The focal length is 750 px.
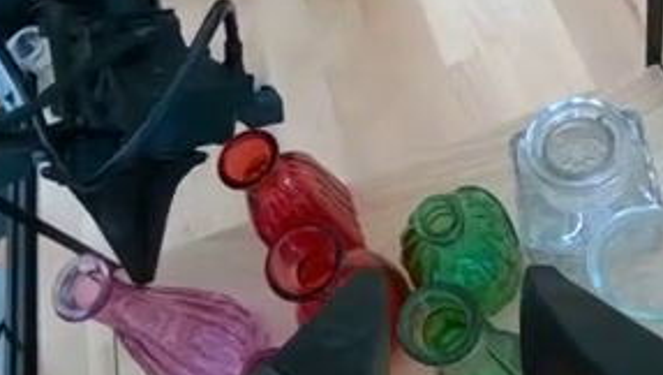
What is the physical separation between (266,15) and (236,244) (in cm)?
24.5

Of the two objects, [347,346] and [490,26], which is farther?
[490,26]

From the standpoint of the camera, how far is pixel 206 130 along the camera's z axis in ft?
1.166

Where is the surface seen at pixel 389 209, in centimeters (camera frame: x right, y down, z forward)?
(3.8, 1.4, 48.9)

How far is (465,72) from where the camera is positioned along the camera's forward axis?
0.566m

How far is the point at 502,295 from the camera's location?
0.400 meters

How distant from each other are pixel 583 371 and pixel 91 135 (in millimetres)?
321

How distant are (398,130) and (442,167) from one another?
0.085 metres

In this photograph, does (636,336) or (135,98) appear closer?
(636,336)

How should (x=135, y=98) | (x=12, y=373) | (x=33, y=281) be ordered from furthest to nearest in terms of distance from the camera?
(x=33, y=281) > (x=12, y=373) > (x=135, y=98)

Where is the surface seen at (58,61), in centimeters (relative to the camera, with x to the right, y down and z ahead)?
(-12.7, -5.9, 35.4)

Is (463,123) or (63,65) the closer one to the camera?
(63,65)

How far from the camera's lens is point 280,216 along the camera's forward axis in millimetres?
423

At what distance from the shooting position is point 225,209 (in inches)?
23.23

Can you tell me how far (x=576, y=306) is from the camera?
89 mm

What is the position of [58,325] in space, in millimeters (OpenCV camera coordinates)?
(-214, 108, 600)

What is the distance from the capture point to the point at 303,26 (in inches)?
25.56

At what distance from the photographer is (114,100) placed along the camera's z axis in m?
0.350

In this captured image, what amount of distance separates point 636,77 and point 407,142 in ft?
0.553

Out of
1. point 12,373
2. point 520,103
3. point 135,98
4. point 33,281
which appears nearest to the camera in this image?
point 135,98

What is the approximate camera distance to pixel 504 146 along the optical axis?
1.571 ft

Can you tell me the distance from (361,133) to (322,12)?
0.134 meters

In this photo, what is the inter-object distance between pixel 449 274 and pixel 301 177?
0.335ft
